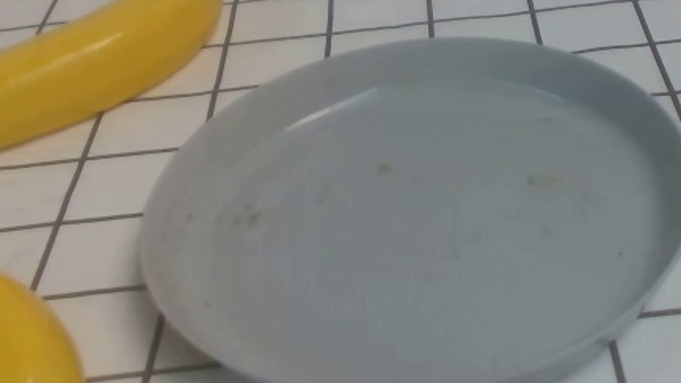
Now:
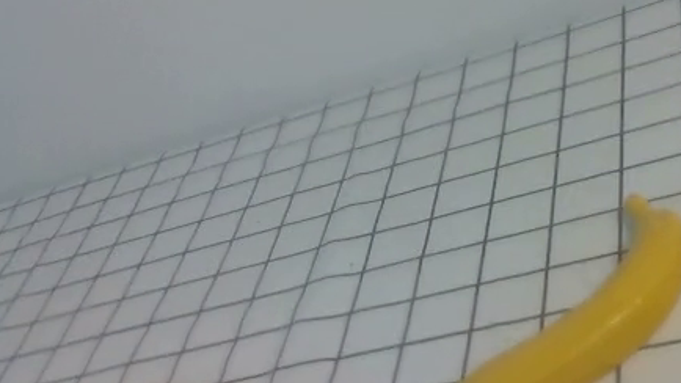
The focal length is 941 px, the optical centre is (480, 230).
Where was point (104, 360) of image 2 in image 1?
out of view
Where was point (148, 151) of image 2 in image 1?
out of view
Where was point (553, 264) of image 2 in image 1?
[52, 22]
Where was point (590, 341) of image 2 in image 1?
[59, 66]
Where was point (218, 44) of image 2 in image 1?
out of view
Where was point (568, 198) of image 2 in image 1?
out of view
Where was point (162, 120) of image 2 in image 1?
out of view
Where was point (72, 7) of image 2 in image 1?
out of view
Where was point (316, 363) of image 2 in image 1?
out of view
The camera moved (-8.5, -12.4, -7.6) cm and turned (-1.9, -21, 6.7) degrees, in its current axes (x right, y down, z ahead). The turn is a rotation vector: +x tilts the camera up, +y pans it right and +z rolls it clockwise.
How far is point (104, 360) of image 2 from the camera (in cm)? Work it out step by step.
Match in image 1: out of view, so can't triangulate
Estimated depth ~ 71.5 cm
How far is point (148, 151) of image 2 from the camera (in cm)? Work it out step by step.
Match in image 1: out of view, so can't triangulate
Estimated depth ~ 93.4 cm
